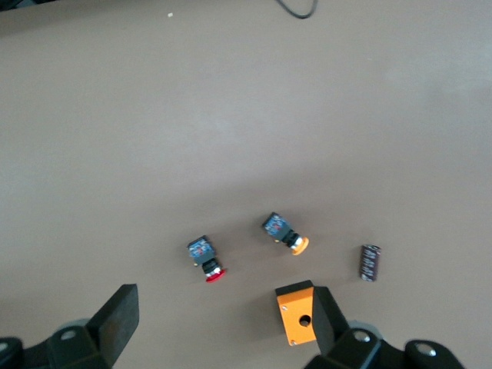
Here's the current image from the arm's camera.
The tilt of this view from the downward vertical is 7 deg.
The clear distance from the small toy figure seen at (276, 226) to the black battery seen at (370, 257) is 4.3 inches.
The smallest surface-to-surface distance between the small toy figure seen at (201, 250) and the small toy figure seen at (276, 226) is 3.7 inches.
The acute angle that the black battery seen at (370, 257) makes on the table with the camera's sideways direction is 85 deg.
